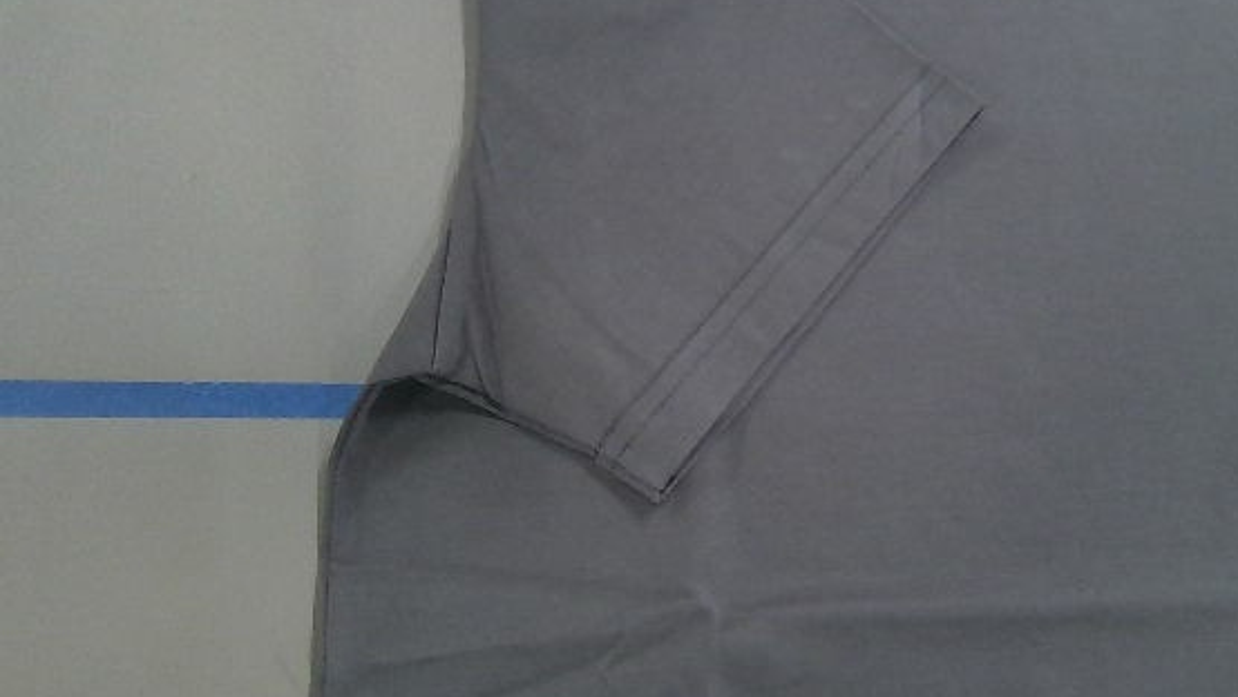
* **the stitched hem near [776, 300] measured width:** 2.5 cm
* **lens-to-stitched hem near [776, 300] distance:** 32.4 cm
